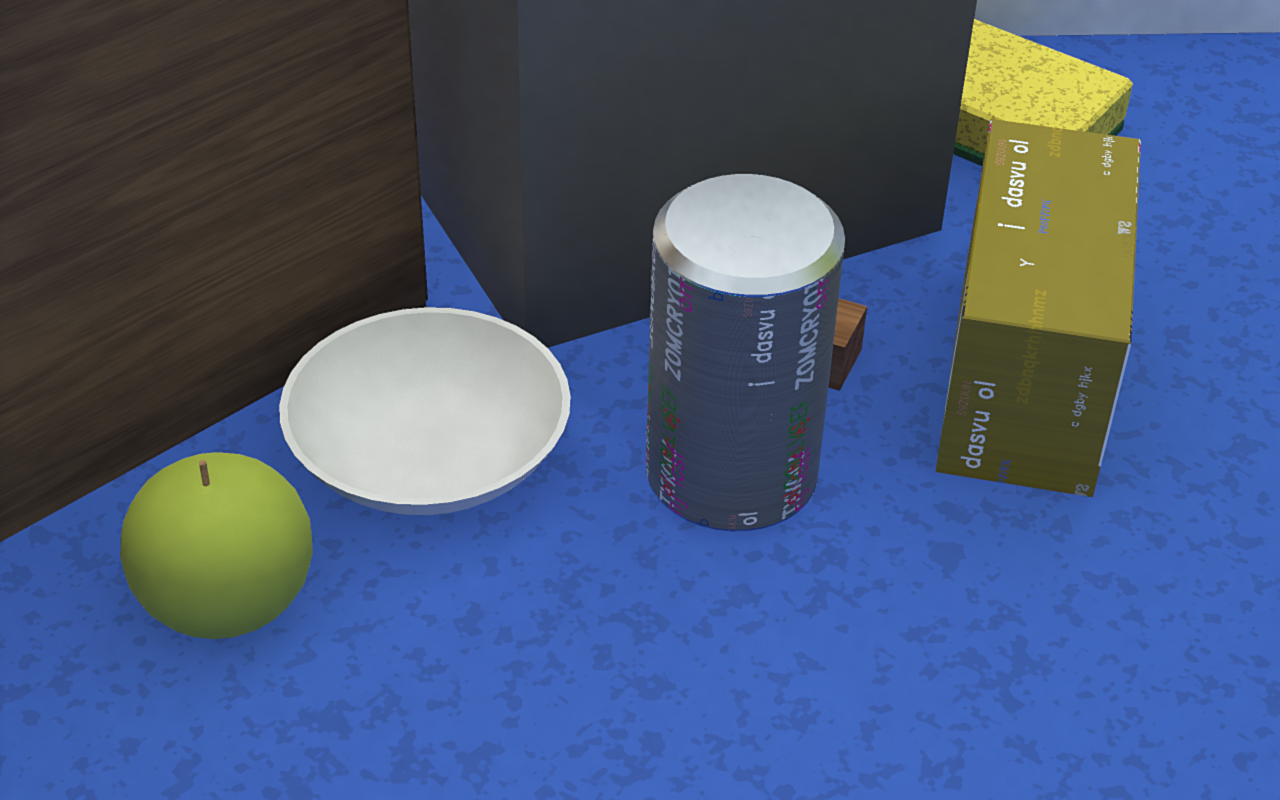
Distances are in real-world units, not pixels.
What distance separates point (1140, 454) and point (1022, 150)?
12.9 centimetres

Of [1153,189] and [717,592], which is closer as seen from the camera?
[717,592]

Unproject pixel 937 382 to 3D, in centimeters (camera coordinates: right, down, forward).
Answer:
(12.1, -0.7, 81.1)

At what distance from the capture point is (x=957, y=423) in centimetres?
75.3

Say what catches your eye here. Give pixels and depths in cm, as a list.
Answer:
- can (740,349): 68.2 cm

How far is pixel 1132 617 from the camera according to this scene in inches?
28.37

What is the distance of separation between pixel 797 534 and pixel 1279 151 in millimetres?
347

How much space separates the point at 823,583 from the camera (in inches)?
28.72

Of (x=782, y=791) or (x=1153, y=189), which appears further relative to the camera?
(x=1153, y=189)

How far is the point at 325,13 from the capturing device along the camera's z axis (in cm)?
71.4

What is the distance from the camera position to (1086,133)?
80.4 centimetres

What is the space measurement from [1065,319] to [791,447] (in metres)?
0.108

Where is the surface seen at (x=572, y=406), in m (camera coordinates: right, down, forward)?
(-0.027, 0.003, 0.796)

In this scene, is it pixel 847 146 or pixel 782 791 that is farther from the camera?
pixel 847 146

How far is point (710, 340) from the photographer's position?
68.2cm

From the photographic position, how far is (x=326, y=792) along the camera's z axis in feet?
2.157

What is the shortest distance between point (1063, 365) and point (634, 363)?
0.593 feet

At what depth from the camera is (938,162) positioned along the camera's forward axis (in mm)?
856
